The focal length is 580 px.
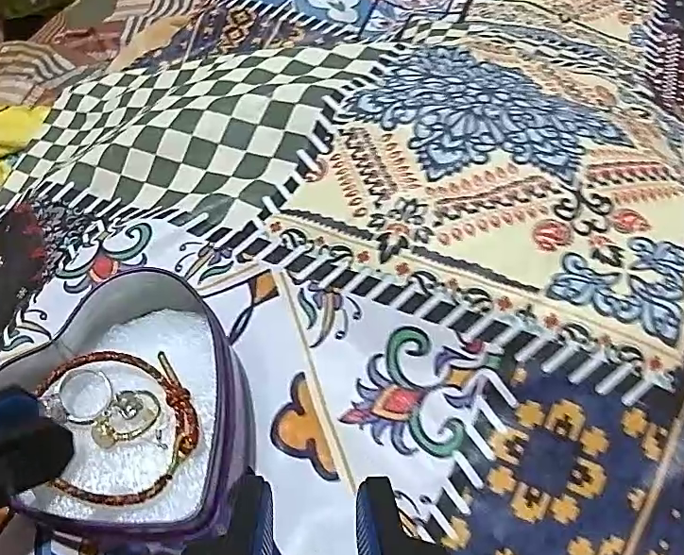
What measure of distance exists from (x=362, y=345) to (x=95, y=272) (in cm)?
12.2

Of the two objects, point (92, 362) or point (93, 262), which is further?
point (93, 262)

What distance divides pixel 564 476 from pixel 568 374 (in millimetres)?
34

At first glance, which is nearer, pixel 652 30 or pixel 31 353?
pixel 31 353

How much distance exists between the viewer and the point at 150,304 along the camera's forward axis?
8.23 inches

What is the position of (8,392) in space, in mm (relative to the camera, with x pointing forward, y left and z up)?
(145, 95, -31)

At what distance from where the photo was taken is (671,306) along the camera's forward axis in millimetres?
181

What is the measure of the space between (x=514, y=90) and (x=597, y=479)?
0.194 metres

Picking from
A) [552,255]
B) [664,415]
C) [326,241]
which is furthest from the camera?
[326,241]

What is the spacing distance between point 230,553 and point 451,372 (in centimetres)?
12.8

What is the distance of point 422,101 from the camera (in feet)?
0.848

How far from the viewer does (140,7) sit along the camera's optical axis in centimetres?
93.0

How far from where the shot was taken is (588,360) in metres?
0.183

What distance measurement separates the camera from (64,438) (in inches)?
5.53

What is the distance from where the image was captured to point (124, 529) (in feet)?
0.481

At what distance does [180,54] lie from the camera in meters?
0.480

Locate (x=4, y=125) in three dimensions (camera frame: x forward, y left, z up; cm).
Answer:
(45.9, 30.4, 15.0)

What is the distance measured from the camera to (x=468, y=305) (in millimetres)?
201

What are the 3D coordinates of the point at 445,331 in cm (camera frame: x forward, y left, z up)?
(20.3, -3.7, -1.9)

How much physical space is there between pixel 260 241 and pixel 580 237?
0.419 ft

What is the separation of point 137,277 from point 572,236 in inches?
6.44

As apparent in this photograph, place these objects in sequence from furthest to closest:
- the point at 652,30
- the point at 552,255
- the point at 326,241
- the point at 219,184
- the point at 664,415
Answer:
the point at 652,30 > the point at 219,184 > the point at 326,241 > the point at 552,255 > the point at 664,415
